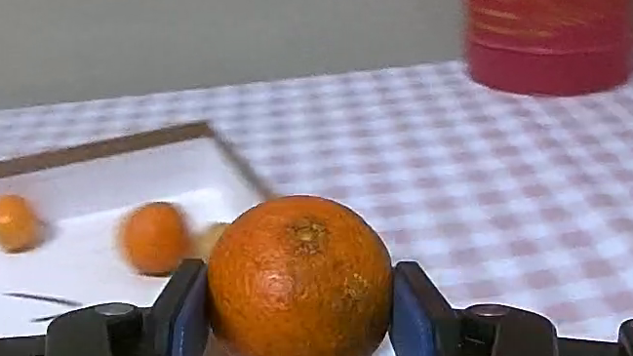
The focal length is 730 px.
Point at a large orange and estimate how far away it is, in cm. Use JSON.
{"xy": [298, 271], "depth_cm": 13.1}
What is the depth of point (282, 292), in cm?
13.0
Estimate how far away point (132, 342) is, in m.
0.10
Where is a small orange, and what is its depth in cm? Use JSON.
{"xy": [152, 236], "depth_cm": 35.7}
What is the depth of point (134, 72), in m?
0.70
